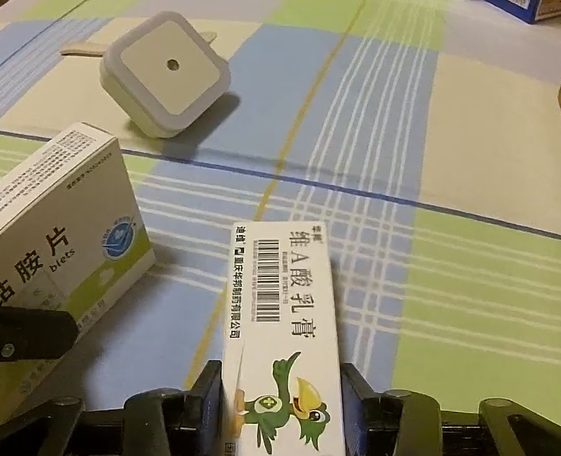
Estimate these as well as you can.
the spot at pixel (183, 238) camera depth = 21.3 cm.
the spot at pixel (229, 118) camera depth = 27.2 cm.
the spot at pixel (428, 296) camera depth = 19.1 cm.
the spot at pixel (195, 368) camera depth = 17.0 cm.
